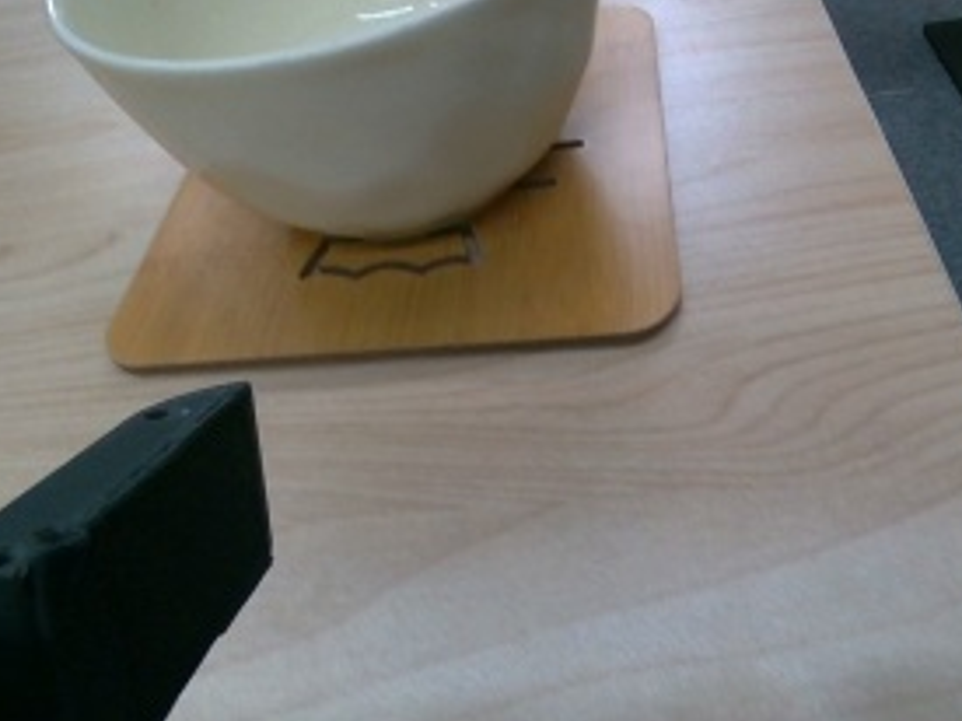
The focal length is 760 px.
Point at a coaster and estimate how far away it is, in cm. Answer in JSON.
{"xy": [250, 292], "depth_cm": 18.9}
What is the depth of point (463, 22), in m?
0.13
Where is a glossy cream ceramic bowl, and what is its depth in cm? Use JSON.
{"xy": [348, 71], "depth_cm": 13.1}
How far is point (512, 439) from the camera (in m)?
0.16
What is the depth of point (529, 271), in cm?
18.1
